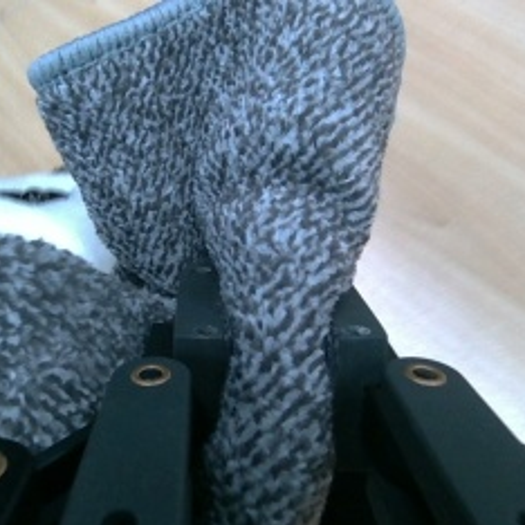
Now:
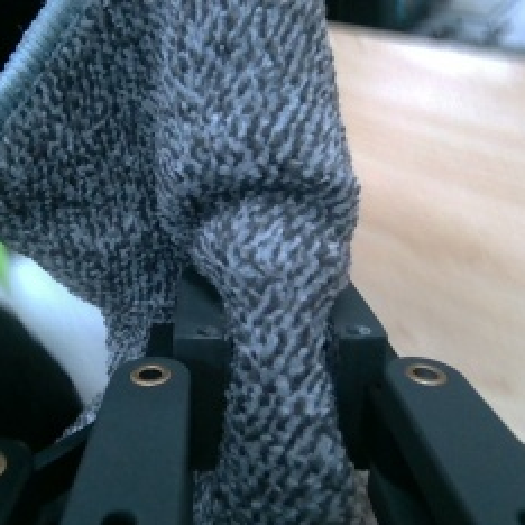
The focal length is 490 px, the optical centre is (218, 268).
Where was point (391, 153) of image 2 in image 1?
out of view
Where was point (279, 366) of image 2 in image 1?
moved
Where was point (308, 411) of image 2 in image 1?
moved
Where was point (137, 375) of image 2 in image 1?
on the gripper
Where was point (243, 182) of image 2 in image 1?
moved
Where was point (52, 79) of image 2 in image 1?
moved
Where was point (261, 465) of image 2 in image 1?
moved
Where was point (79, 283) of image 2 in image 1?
moved
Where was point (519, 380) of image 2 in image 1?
out of view
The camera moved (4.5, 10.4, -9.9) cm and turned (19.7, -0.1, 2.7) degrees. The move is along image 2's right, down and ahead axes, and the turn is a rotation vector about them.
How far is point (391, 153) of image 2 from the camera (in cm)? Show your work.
Match in image 1: out of view, so can't triangulate
Depth ≈ 32.5 cm
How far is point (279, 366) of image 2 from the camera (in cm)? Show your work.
Match in image 1: it moved, so can't triangulate
Depth ≈ 7.6 cm
